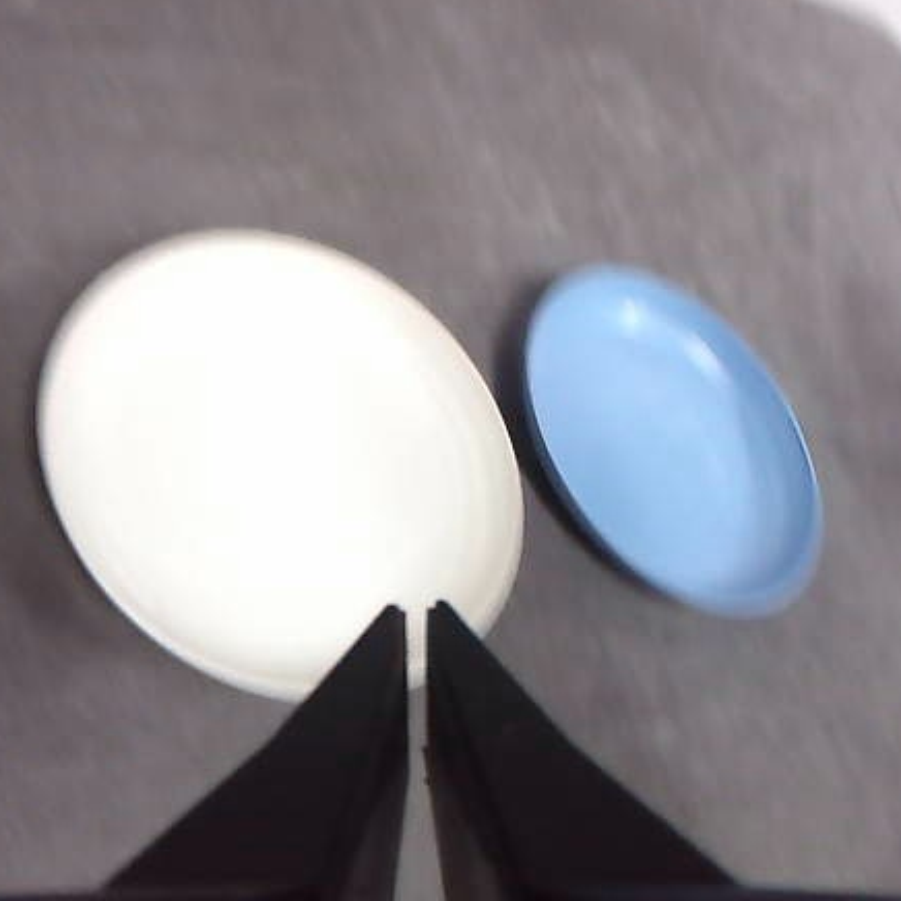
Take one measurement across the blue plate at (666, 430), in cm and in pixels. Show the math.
Actual size ≈ 20.2 cm
Edge pixels: (549, 290), (794, 596)
Apparent size = √((794 − 549)² + (596 − 290)²) = 392 px
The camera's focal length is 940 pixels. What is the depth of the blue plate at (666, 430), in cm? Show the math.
Depth = focal length × actual size / apparent size = 940 × 20.2 / 392 = 48.4 cm
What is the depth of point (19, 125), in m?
0.405
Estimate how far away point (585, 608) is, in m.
0.439
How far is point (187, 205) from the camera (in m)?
0.431
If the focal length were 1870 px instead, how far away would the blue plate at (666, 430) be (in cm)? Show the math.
Depth = focal length × actual size / apparent size = 1870 × 20.2 / 392 = 96.4 cm
